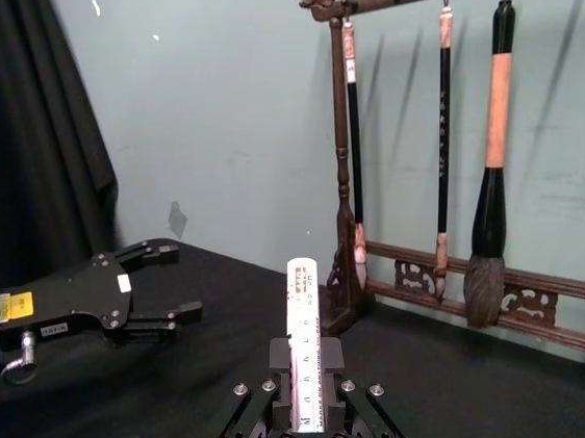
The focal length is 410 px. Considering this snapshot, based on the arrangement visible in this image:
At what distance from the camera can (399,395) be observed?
0.365m

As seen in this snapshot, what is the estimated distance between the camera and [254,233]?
0.645 metres

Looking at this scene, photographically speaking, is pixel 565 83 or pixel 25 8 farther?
pixel 25 8

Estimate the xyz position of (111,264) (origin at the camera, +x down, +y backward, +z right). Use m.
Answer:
(0.039, -0.342, -0.152)

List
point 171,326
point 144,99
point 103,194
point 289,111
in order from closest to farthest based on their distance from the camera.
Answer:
point 171,326 → point 289,111 → point 144,99 → point 103,194

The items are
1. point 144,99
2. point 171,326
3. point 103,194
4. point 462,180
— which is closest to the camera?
point 171,326

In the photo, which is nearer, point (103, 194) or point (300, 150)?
point (300, 150)

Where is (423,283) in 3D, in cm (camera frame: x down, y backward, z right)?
(6.3, -40.3, 12.8)

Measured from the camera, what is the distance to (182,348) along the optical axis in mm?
468

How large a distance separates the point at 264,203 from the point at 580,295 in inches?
15.93

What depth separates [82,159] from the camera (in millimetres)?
872

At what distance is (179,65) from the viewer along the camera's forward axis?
0.642 metres

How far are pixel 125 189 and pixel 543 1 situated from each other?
2.665 ft

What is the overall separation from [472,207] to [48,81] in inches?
32.51

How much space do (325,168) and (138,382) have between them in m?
0.325

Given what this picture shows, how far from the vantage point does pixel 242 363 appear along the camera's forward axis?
1.412 ft

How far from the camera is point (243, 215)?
2.144ft

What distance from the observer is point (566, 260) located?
1.193 feet

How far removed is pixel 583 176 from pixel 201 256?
1.818 ft

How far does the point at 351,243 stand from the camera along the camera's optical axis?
1.387ft

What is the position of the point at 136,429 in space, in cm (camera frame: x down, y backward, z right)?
(18.7, -35.9, -13.9)

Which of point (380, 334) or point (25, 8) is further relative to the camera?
point (25, 8)

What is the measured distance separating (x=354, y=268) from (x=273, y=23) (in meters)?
0.315
